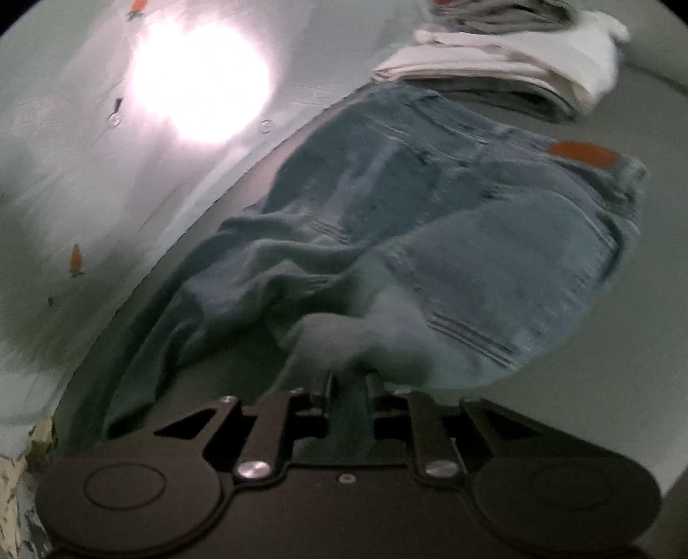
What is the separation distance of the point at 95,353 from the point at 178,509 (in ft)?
2.253

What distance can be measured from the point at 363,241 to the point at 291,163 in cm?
17.6

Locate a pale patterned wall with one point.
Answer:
(64, 193)

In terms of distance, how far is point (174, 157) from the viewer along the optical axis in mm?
453

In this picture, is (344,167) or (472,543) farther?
(344,167)

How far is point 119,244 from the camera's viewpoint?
46.8 centimetres

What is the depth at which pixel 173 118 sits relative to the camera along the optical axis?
1.344ft

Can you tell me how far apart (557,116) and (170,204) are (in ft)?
2.006

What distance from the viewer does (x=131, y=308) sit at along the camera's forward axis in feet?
1.641

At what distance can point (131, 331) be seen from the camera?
1.283ft

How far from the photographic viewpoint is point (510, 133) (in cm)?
25.8

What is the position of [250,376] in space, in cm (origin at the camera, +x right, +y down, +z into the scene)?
(-8.9, 6.9, 26.8)

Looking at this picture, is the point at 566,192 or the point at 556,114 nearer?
the point at 566,192

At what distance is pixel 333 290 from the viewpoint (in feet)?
0.770

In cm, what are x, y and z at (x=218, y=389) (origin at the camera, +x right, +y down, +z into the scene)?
(-12.8, 8.7, 28.1)

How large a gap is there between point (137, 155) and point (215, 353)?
38.1 centimetres

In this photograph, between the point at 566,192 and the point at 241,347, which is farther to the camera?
the point at 241,347

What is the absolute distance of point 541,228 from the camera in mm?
168
